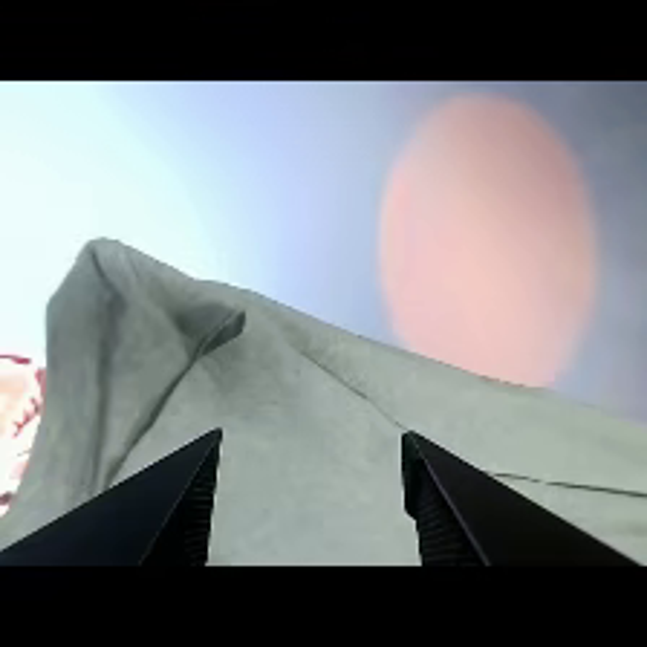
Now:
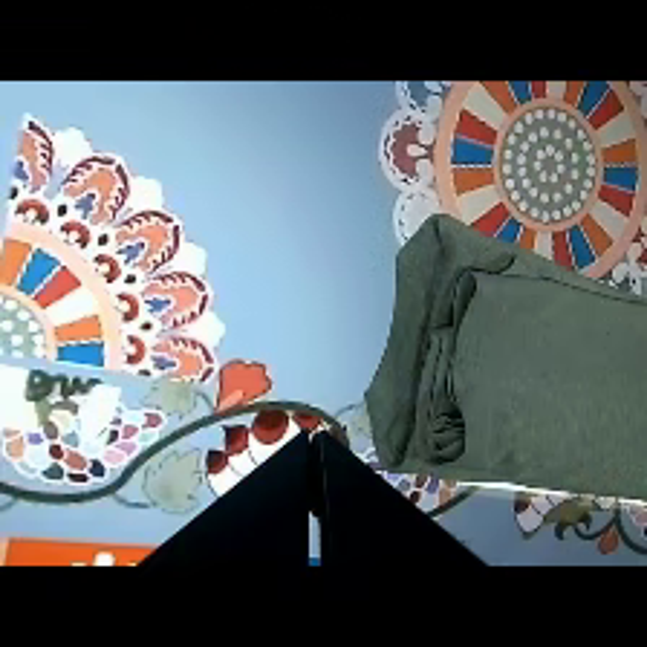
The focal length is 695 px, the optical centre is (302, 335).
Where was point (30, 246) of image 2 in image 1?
out of view
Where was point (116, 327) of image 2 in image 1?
out of view
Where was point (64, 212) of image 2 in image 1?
out of view
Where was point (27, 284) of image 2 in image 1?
out of view
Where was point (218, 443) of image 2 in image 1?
out of view
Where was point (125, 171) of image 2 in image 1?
out of view
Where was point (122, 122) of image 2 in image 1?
out of view
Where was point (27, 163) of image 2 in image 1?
out of view
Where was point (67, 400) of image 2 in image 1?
out of view
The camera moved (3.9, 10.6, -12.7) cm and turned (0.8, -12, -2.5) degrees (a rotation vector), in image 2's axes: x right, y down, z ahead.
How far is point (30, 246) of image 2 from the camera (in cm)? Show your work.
In image 1: out of view, so can't triangulate
Depth by eye ≈ 46.7 cm
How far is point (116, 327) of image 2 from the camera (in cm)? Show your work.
In image 1: out of view, so can't triangulate
Depth by eye ≈ 48.7 cm
